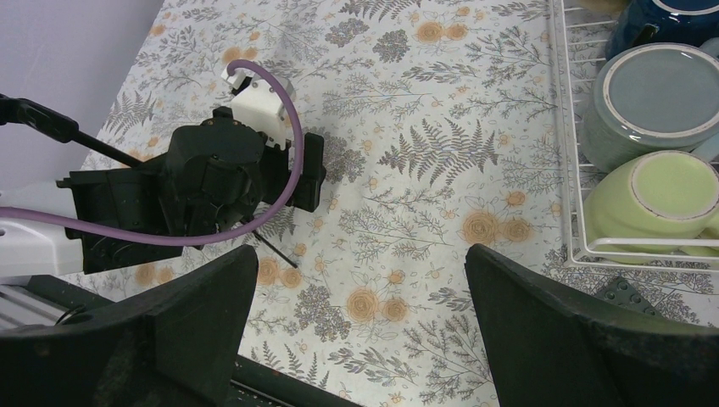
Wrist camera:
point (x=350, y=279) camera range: 47.1 cm
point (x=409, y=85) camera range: 53.5 cm
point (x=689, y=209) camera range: 25.8 cm
